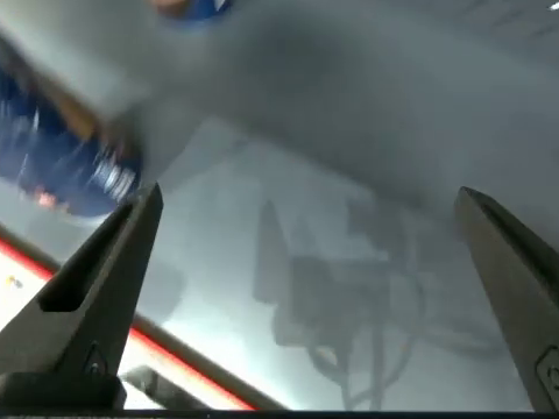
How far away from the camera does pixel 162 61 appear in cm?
31.1

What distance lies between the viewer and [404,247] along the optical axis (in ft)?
0.817

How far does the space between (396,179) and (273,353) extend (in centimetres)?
14.3

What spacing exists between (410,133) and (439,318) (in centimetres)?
13.1

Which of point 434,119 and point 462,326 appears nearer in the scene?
point 462,326

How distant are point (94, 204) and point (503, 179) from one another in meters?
0.276

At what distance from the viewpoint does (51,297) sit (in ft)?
0.263

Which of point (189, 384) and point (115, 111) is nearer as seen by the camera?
point (189, 384)

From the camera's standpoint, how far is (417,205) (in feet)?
0.845

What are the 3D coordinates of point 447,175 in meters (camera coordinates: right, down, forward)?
(0.118, -0.024, 0.264)

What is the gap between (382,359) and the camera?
22.8cm

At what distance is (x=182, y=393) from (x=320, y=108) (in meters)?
0.218

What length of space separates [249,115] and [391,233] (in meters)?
0.136

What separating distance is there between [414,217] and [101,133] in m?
0.207

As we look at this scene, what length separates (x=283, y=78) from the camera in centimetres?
29.8

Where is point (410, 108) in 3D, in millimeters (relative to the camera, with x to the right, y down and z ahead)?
(98, -75, 282)

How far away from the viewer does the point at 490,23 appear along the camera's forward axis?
0.916 feet

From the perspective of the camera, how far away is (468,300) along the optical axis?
0.236 m

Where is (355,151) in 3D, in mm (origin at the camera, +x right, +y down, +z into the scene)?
(55, -42, 273)

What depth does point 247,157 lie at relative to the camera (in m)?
0.277

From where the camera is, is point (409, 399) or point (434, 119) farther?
point (434, 119)
